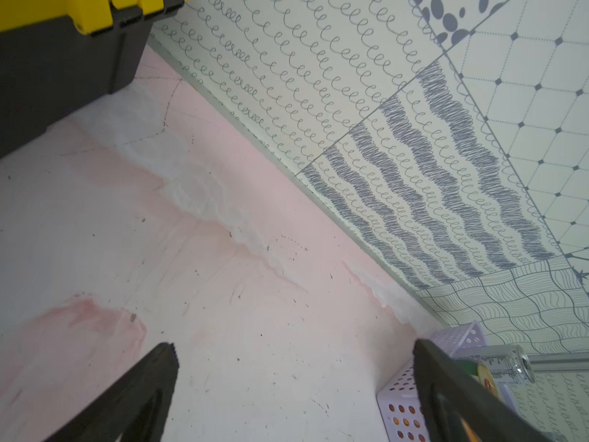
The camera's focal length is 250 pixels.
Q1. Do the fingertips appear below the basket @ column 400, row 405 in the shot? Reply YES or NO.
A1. NO

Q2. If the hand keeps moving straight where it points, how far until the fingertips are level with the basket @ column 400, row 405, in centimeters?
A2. approx. 12.9 centimeters

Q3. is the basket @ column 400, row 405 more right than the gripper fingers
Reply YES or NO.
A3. YES

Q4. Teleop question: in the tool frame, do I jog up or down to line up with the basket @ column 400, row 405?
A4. down

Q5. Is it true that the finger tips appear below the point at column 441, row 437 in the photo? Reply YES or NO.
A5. NO

